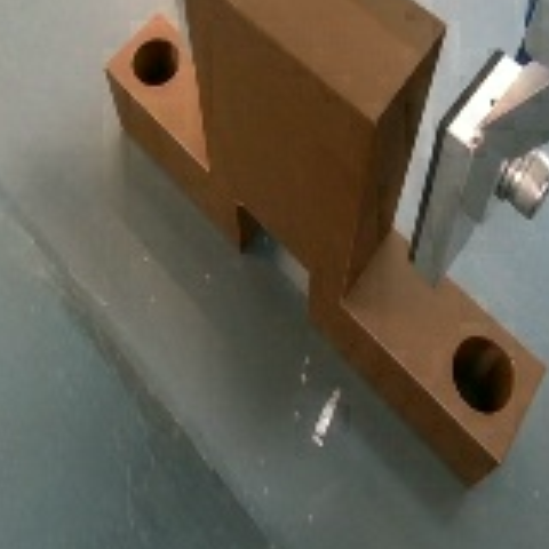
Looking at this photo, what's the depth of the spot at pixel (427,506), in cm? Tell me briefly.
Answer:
That's 18.4cm.
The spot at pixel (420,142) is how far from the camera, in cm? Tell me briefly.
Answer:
I'd estimate 23.5cm.
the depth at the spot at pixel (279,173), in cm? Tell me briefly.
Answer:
It's roughly 15.7cm from the lens.
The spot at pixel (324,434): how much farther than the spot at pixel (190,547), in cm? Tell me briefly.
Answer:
My estimate is 3.7cm.
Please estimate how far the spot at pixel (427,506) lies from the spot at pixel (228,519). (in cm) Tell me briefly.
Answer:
It comes to 6.8cm.
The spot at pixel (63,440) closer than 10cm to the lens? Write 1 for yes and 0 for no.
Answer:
0
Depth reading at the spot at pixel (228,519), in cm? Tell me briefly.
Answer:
I'd say 16.8cm.
